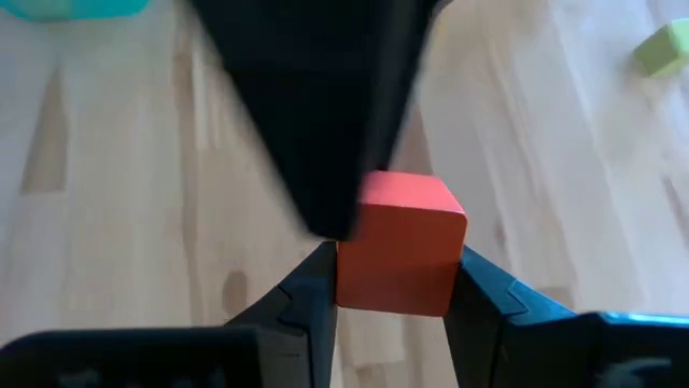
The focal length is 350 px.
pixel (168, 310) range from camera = 235 millimeters
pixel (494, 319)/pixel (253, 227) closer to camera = Pixel (494, 319)
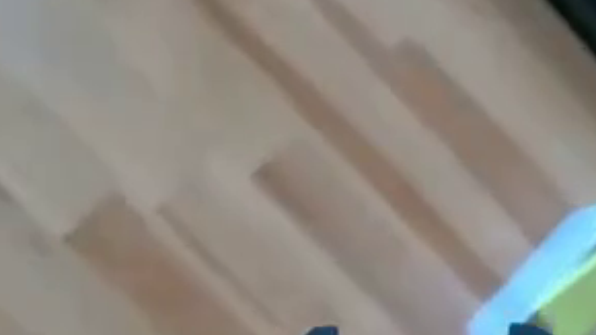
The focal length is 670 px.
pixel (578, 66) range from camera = 371 millimeters
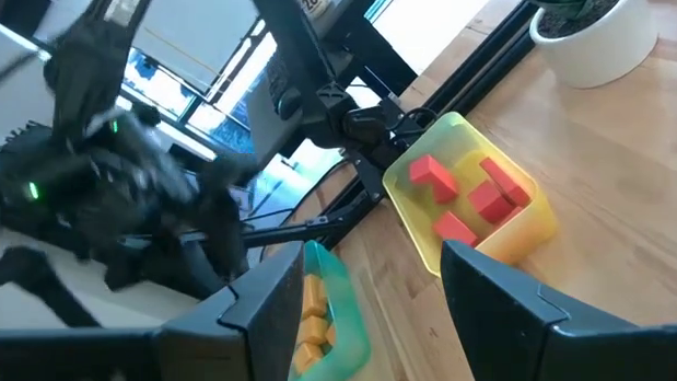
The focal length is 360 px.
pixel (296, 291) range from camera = 92 millimeters
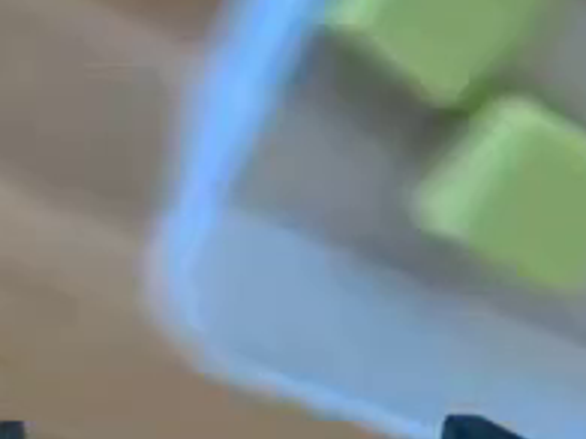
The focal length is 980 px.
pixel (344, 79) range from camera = 219 millimeters
